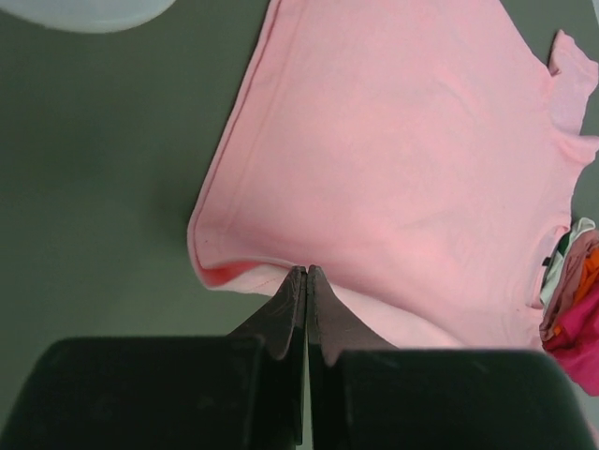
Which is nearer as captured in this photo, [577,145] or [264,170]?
[264,170]

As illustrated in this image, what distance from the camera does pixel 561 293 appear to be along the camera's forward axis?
0.618m

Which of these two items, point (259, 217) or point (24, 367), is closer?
point (24, 367)

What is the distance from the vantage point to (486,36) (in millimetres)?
382

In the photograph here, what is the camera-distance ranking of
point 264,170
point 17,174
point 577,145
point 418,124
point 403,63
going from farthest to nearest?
point 577,145 > point 418,124 > point 403,63 > point 264,170 > point 17,174

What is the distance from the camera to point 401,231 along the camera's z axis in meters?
0.359

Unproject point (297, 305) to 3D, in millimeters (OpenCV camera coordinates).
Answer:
(-2, 22, 100)

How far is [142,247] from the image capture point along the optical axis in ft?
0.713

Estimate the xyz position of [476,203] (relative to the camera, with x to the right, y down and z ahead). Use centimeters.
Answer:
(20.7, -2.6, 43.6)

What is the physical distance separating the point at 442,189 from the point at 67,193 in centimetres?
33.5

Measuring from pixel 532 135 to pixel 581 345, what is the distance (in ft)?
1.139

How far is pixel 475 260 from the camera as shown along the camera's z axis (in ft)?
1.520

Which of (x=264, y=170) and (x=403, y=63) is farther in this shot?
(x=403, y=63)

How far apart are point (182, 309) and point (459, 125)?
325mm

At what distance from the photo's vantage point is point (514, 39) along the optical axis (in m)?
0.417

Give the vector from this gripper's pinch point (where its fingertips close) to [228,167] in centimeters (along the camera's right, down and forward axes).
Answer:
(-5.0, -5.7, 8.9)

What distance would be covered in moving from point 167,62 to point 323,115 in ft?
0.383

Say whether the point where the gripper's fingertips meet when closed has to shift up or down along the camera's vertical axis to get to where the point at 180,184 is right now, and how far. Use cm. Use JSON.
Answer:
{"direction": "up", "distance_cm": 4.4}

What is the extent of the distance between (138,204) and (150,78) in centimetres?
7.1

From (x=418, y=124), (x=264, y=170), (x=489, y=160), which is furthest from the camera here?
(x=489, y=160)

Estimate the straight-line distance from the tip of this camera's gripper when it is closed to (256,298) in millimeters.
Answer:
134

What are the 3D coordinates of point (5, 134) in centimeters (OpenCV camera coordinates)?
(-14.0, -4.3, 16.9)

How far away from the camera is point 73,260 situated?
197mm

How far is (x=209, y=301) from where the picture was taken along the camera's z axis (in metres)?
0.250

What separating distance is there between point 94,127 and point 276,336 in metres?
0.170

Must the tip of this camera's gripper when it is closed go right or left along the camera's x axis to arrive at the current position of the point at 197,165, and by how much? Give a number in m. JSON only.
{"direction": "left", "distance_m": 0.067}

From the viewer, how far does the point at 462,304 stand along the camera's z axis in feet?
1.526
